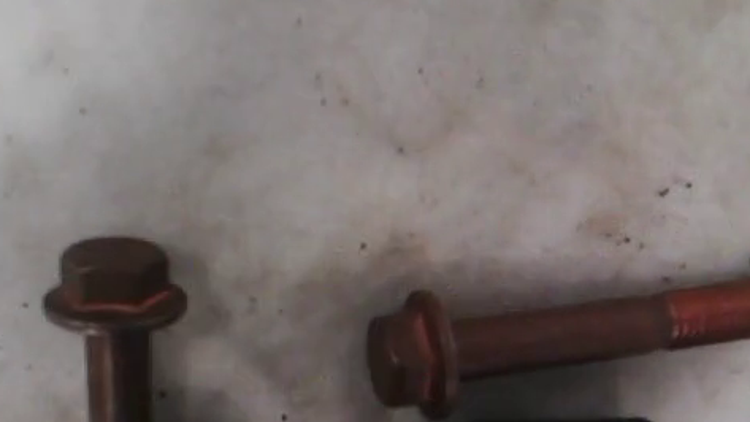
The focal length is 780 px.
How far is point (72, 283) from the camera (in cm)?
10.7
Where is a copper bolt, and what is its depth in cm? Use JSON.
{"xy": [420, 351], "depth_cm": 11.6}
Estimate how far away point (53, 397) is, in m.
0.126
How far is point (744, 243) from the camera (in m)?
0.131
